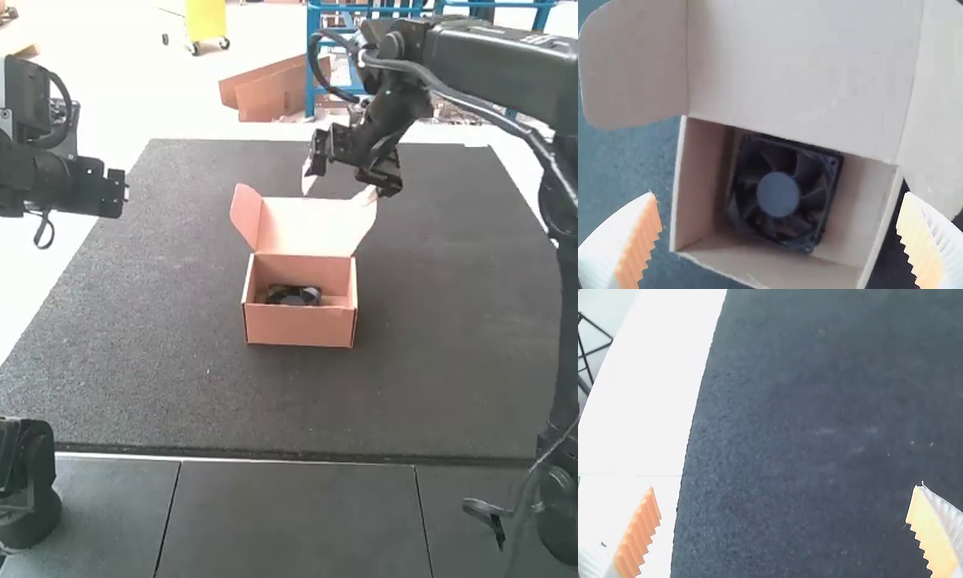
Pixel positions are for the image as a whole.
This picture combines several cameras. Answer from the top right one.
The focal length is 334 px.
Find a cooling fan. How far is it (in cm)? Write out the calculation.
Position in the image: (779, 196)
Opposite edges: (733, 179), (830, 205)
Apparent size = √((830 − 733)² + (205 − 179)²) = 100 px
Real size ≈ 9.6 cm
Distance from the camera = focal length × real size / apparent size = 334 × 9.6 / 100 = 32.1 cm
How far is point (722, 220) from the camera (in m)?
0.34
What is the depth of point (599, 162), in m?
0.43
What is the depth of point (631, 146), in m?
0.40
